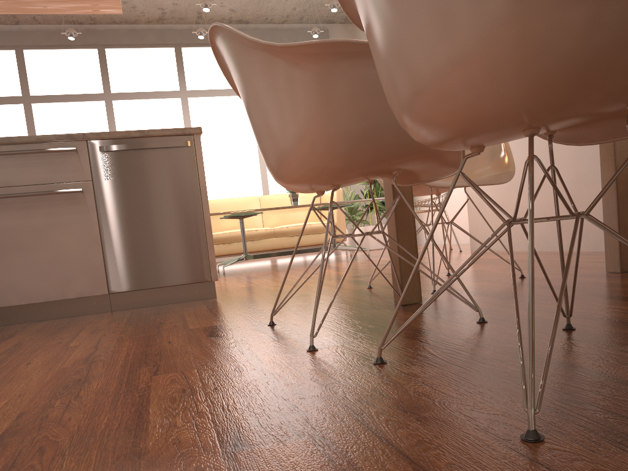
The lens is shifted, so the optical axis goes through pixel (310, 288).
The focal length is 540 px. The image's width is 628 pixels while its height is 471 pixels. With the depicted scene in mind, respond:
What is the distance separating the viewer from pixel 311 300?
2360 millimetres

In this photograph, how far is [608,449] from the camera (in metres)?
0.63

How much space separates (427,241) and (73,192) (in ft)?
6.99

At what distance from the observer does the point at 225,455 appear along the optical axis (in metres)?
0.73

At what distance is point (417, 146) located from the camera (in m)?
1.41

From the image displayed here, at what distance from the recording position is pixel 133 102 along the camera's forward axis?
7505mm

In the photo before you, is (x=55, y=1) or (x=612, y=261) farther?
(x=55, y=1)

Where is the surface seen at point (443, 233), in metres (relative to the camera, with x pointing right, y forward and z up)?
(0.66, 2.67, 0.27)

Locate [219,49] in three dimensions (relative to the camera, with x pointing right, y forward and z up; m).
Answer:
(-0.25, 1.51, 0.67)

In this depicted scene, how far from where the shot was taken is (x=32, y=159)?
2620mm

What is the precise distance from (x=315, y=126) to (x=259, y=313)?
0.94 metres

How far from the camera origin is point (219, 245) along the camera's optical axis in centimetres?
612

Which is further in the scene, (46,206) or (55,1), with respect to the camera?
(55,1)

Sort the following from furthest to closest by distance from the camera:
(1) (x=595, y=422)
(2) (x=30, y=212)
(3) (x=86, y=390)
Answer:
(2) (x=30, y=212), (3) (x=86, y=390), (1) (x=595, y=422)

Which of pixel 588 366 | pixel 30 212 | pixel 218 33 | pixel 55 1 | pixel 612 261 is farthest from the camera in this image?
pixel 55 1

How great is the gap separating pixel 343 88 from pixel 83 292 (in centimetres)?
194

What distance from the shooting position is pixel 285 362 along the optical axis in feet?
4.09

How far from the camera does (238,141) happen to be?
26.0ft

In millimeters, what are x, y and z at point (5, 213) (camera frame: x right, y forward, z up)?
(-1466, 2604, 361)

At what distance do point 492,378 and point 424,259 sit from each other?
334 cm

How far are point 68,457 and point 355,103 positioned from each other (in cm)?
99

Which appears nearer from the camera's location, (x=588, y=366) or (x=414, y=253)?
(x=588, y=366)

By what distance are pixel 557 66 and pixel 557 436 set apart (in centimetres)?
48
